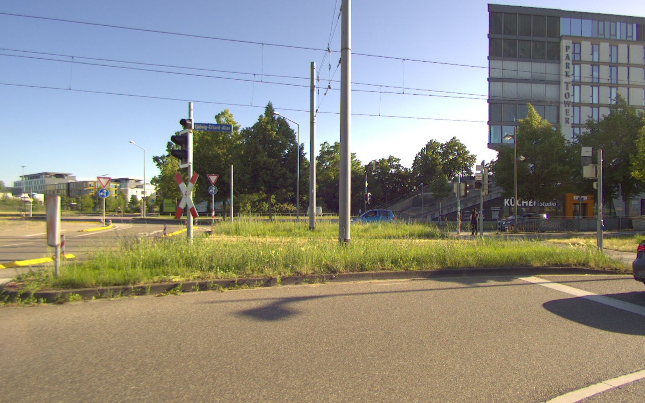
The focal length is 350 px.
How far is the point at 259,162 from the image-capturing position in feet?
121

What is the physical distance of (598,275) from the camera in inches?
281

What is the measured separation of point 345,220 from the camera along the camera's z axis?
9607 millimetres

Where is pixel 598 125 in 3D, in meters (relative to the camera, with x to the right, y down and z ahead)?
(27.75, -7.34, 34.39)

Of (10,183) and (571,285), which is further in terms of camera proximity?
(10,183)

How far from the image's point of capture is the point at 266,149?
115 ft

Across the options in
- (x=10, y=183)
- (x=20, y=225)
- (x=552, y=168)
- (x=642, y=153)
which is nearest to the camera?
(x=20, y=225)

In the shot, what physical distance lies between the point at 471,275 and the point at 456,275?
292mm

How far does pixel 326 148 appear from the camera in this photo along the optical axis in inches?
2973

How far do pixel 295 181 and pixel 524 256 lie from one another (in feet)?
88.7

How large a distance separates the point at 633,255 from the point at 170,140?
67.1 m

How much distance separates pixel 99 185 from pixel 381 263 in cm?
2337

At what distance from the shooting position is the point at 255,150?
115 ft

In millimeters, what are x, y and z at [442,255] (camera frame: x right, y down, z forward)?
(2711, 1180, 7780)

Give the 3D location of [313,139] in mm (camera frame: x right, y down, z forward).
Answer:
(-475, -3052, 17945)

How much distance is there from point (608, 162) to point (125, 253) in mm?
47678

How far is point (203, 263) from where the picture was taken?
247 inches

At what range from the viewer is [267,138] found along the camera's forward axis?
118ft

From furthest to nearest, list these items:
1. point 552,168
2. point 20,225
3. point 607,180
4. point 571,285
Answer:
point 607,180 > point 552,168 > point 20,225 > point 571,285

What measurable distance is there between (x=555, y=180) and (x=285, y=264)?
3617 cm

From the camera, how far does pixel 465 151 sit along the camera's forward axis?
76.9m

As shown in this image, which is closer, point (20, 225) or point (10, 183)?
point (20, 225)

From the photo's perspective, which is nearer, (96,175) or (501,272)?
(501,272)
